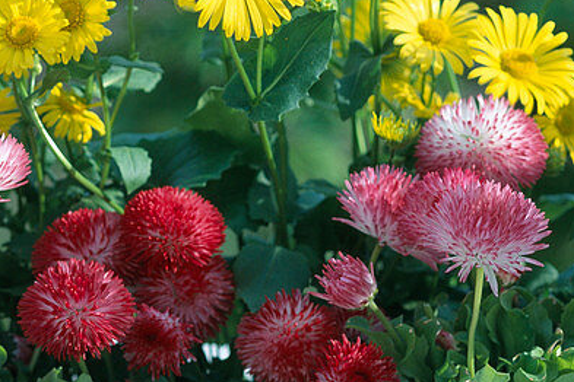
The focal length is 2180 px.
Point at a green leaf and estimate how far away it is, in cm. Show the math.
Pixel: (288, 67)
Endpoints: (249, 115), (333, 10)
Span in the image = sqrt((333 - 249)^2 + (115 - 10)^2) = 134 px
Physical span: about 5.6 cm
Distance = focal length * physical span / span in the image = 2180 * 5.6 / 134 = 91.1 cm
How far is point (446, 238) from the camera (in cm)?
83.1
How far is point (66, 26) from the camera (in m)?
0.894
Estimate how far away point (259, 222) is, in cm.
100.1
